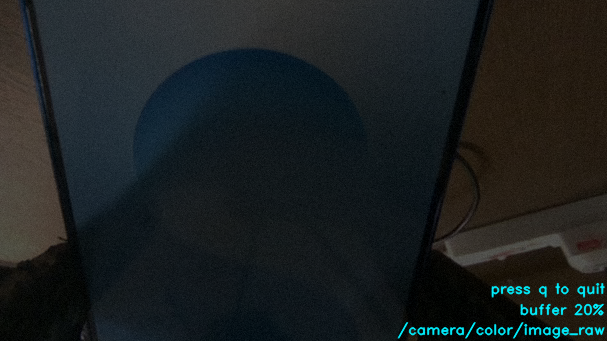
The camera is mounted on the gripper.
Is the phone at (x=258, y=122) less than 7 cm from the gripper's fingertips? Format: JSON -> {"answer": true}
